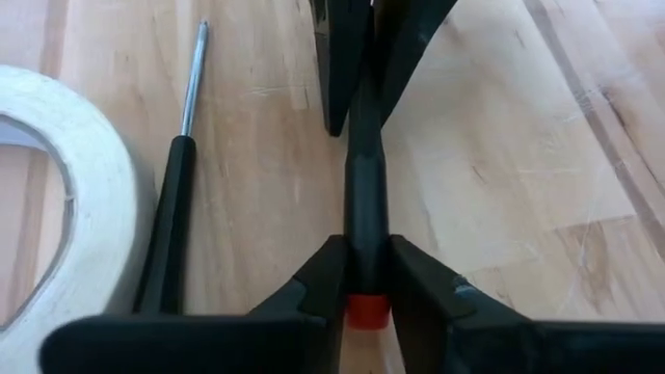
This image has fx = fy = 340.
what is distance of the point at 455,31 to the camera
Its depth is about 6.5 inches.
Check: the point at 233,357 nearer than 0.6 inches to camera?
no
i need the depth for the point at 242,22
Somewhere near 5.9 inches.
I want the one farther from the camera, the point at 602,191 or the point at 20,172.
Looks like the point at 602,191.
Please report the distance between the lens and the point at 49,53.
Approximately 5.2 inches.
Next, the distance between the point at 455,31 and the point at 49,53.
roughly 7.0 inches
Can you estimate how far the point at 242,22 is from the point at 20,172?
I get 4.0 inches.
